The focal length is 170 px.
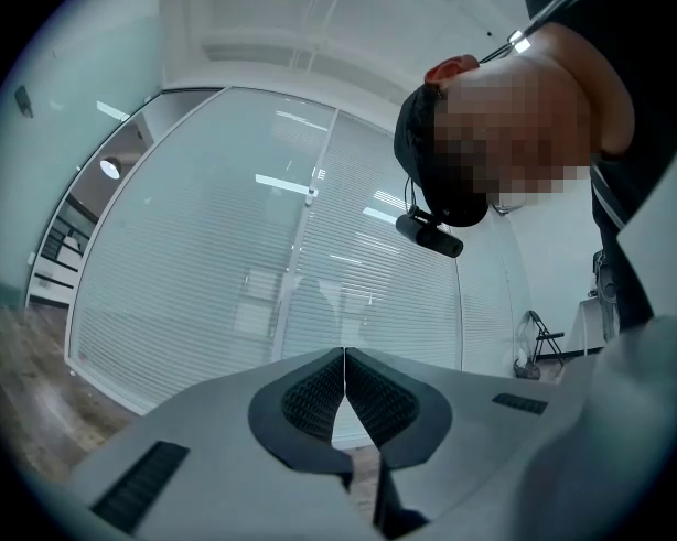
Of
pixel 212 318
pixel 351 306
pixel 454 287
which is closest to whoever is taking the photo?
pixel 212 318

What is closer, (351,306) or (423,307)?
(351,306)

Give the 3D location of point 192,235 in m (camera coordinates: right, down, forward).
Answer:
(-0.598, -0.142, 0.550)

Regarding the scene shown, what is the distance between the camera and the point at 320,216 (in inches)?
30.59

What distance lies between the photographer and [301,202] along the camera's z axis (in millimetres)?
760

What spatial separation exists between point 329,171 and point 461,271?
1.123 meters

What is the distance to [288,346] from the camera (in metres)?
0.579

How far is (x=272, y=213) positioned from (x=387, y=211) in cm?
64.9

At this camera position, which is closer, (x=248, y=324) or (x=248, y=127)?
(x=248, y=324)

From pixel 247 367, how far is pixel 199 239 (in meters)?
0.530

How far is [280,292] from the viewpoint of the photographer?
24.48 inches

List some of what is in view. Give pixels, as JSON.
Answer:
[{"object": "blind-covered glass wall", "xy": [266, 263]}, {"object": "folding chair", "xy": [541, 334]}]

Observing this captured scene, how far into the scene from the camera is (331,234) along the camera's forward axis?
2.523 feet

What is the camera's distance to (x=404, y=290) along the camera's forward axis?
82.0cm

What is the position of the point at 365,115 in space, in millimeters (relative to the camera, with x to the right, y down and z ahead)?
(262, -1571, 1296)

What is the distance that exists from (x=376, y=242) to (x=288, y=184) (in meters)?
0.541

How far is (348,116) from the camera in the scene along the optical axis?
1203mm

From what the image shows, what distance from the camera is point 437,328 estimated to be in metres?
0.829
